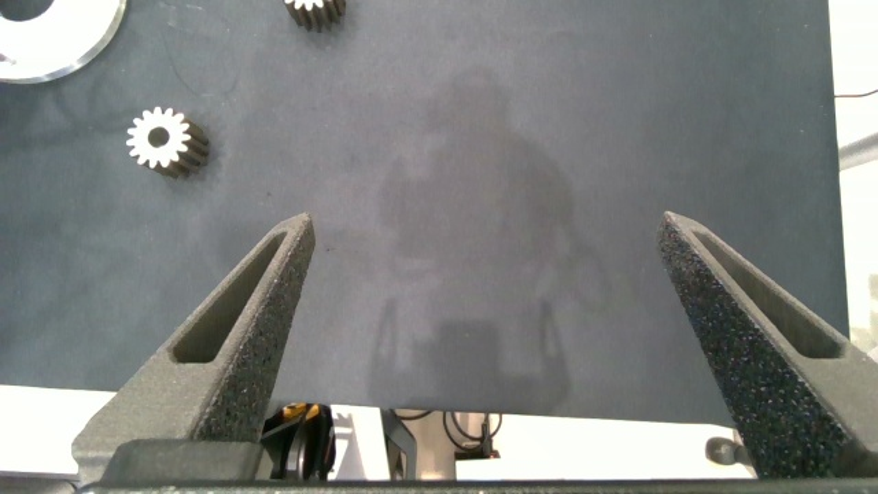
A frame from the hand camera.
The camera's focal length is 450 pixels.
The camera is 0.31 m above the table.
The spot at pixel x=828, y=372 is 0.23 m above the table.
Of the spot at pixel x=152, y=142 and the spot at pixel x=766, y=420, the spot at pixel x=152, y=142 is lower.
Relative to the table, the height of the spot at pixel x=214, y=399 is 0.23 m.
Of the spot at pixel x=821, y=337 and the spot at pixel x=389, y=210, the spot at pixel x=821, y=337 is higher.
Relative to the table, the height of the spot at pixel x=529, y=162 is 0.00 m.
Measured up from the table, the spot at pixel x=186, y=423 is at 0.24 m.
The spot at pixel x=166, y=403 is 0.24 m above the table.
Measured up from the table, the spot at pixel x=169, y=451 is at 0.24 m.
